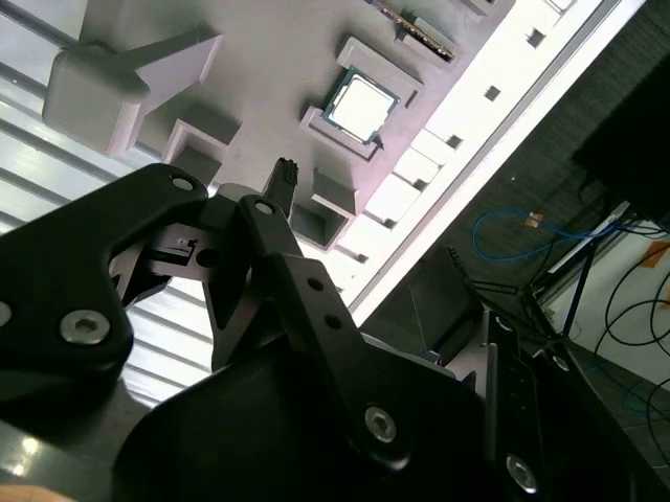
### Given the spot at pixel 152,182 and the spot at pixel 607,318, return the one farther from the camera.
spot at pixel 607,318

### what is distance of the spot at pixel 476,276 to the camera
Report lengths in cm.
142.0

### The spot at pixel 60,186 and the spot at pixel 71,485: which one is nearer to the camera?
spot at pixel 71,485

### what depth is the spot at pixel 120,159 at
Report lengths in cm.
30.6

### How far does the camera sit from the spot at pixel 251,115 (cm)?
28.1

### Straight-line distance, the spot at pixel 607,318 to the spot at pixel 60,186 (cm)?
152.6

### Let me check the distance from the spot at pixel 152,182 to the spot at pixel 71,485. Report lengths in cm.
6.7

